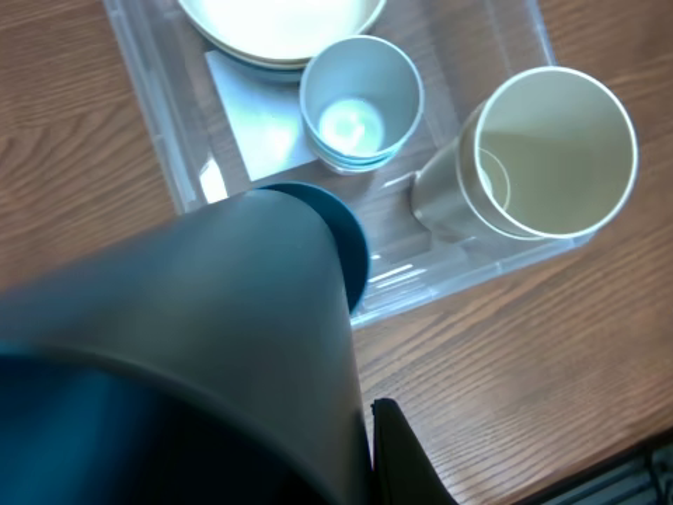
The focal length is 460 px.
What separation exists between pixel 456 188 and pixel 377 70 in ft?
0.358

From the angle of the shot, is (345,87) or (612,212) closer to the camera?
(612,212)

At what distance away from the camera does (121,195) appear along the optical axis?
16.44 inches

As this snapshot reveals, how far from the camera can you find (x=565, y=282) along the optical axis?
0.446 m

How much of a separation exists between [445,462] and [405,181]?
0.903ft

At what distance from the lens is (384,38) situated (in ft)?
1.421

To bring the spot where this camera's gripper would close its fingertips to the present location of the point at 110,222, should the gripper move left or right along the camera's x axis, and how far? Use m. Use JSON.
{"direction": "left", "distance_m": 0.205}

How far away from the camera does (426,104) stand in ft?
1.428

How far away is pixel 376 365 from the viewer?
1.417 feet

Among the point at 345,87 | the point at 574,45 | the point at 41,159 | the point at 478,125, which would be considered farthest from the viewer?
the point at 574,45

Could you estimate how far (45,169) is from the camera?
16.28 inches

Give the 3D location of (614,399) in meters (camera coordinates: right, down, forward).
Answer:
(0.288, 0.152, 0.449)

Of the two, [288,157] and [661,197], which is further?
[661,197]

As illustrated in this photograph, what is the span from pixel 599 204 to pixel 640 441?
13.79 inches

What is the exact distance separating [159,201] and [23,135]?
12.7 centimetres

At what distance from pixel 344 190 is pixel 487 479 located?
12.46 inches

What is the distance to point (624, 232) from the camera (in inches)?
17.74

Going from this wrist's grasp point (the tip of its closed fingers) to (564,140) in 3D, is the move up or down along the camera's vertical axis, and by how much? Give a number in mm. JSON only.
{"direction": "up", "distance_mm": 104}

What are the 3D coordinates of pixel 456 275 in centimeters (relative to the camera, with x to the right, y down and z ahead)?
(7.9, 1.5, 29.6)

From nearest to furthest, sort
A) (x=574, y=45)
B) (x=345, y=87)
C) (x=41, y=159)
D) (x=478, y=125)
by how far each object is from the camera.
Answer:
(x=478, y=125) < (x=345, y=87) < (x=41, y=159) < (x=574, y=45)

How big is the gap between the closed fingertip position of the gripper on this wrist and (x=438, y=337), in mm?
357

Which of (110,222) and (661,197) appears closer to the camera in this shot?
(110,222)

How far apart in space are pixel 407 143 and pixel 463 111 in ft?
0.216

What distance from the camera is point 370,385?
0.432 meters

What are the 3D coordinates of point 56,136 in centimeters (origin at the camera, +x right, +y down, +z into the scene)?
(-24.5, -10.2, 41.4)

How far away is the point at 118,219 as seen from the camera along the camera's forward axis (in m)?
0.417

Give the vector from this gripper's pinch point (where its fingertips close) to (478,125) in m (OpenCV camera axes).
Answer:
(0.067, -0.098, 0.130)
